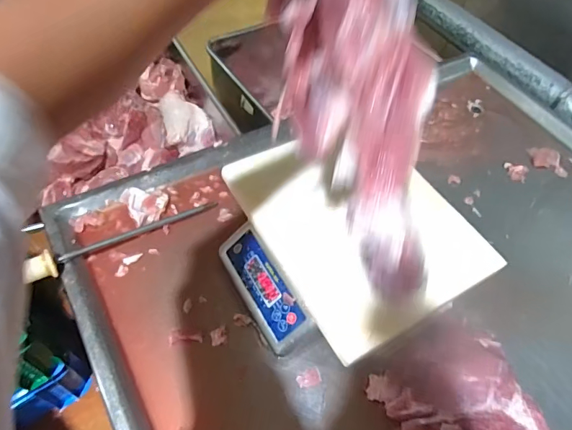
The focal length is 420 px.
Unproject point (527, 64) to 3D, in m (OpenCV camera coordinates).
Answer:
(0.796, -0.495, 1.396)

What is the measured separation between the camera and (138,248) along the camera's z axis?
0.77 m

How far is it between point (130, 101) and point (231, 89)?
1.090 feet

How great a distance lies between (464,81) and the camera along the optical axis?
1122 mm

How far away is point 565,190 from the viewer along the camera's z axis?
92.3cm

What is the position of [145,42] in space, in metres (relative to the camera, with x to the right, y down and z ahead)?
(-0.091, -0.111, 0.274)

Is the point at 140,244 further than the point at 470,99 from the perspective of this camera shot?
No

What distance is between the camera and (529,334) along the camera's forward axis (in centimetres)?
71.5

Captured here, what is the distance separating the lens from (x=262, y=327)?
0.67 m

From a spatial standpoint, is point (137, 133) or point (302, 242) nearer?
point (302, 242)

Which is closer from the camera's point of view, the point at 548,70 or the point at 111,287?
the point at 111,287

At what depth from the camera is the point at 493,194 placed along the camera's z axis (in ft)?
2.96

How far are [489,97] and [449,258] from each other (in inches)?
26.13

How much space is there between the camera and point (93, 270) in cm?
73.7

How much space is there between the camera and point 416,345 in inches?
26.56

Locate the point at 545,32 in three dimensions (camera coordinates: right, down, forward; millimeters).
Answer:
(939, -660, 1532)

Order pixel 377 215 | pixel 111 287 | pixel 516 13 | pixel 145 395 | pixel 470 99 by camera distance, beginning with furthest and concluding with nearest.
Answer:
pixel 516 13 > pixel 470 99 > pixel 111 287 > pixel 145 395 > pixel 377 215

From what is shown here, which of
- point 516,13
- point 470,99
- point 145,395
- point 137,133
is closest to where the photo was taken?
point 145,395

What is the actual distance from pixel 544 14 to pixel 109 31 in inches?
68.83

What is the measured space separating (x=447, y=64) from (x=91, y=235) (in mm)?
996

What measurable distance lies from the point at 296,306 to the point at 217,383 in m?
0.17

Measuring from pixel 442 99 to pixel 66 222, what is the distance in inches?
35.43

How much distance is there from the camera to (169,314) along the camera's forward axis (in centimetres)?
70.3
